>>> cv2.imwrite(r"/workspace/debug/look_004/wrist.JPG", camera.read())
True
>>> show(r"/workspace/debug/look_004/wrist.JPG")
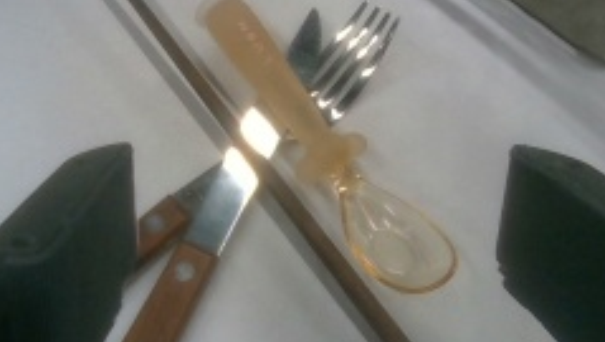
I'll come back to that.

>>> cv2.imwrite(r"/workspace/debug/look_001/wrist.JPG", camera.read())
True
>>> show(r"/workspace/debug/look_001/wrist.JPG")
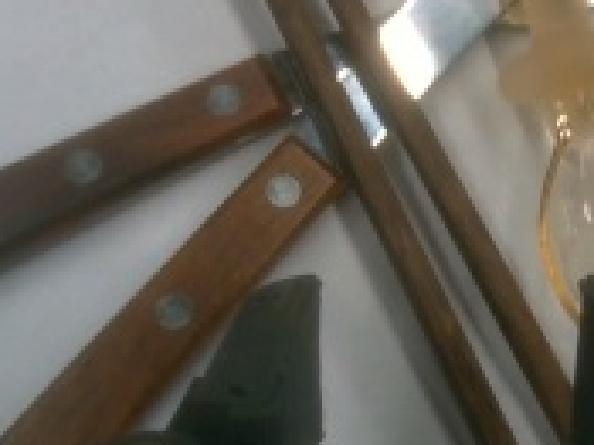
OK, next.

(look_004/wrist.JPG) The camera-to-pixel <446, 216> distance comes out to 7 inches.
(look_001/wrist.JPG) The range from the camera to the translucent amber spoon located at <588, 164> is 6 inches.
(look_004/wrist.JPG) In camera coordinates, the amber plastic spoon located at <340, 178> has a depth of 7 inches.
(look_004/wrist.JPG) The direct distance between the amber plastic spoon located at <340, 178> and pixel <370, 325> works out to 2 inches.
